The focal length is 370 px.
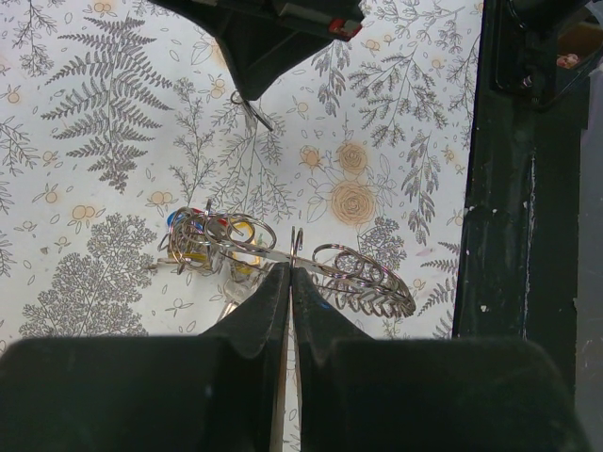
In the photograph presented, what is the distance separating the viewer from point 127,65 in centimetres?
31.2

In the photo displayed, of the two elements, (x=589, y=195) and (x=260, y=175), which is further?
(x=589, y=195)

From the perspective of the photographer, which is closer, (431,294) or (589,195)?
(431,294)

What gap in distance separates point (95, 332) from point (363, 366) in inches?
11.62

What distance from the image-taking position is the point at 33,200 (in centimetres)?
28.2

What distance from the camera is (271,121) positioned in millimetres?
326

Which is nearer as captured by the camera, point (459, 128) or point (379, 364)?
point (379, 364)

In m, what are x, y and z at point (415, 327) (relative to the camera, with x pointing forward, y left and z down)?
(0.317, -0.104, 0.084)

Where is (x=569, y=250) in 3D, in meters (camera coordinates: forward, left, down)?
(0.357, -0.269, 0.020)

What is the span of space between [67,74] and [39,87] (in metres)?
0.024

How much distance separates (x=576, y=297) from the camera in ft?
1.147

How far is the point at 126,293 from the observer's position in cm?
28.3

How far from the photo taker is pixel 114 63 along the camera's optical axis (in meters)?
0.311

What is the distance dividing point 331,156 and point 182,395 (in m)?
0.313

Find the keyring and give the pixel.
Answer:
[364,283]

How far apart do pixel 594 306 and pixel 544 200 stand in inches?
4.40

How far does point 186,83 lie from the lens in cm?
31.8

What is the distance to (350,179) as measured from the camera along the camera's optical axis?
0.330m
